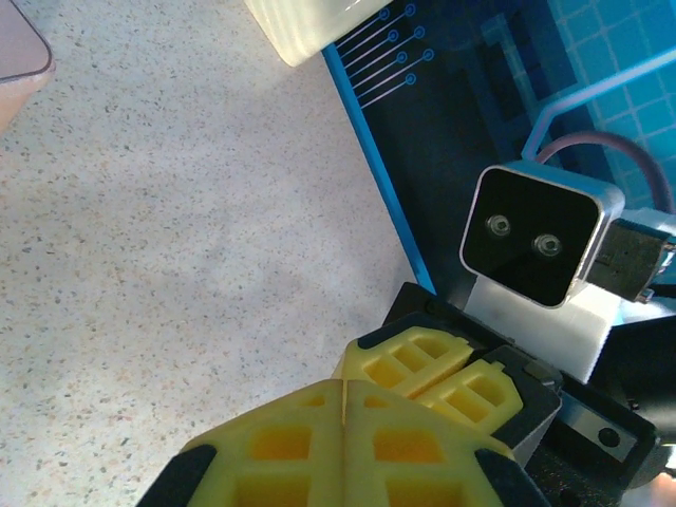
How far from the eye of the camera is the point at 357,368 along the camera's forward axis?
0.390ft

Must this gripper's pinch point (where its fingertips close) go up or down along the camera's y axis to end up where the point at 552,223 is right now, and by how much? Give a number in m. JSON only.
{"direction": "up", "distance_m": 0.044}

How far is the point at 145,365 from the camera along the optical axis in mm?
278

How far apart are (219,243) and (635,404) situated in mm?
306

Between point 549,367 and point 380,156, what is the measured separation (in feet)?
1.990

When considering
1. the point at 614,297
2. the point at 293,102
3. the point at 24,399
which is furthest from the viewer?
the point at 293,102

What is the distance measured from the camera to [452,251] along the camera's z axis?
688mm

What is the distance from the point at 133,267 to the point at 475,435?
282mm

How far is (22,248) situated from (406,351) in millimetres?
239

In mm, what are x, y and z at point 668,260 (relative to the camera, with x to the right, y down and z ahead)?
(101, 2, 125)

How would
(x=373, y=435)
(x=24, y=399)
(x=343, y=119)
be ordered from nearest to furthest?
1. (x=373, y=435)
2. (x=24, y=399)
3. (x=343, y=119)

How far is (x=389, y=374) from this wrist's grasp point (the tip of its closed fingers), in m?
0.031

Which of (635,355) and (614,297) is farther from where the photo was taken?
(635,355)

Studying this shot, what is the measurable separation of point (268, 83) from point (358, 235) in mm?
220

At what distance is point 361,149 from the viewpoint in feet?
2.098

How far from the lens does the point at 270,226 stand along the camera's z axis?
1.383 ft

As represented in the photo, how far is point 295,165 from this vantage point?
48.6cm

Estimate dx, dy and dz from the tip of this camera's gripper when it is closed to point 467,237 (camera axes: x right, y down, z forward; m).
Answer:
(0.049, -0.040, 0.065)

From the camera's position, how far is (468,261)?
0.160 meters

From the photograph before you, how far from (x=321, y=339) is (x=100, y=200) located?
24.3 cm

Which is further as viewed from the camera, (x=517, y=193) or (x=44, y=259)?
(x=44, y=259)

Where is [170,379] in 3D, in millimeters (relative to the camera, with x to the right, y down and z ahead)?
(-118, 89, 289)

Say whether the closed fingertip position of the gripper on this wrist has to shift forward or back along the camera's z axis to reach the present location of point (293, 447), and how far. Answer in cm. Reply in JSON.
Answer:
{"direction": "back", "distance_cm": 2.2}

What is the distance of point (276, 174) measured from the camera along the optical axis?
1.488 feet

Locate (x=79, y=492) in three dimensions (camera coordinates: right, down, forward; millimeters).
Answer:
(-145, 134, 228)

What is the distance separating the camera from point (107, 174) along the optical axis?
0.976 feet

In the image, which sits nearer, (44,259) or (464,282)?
(44,259)
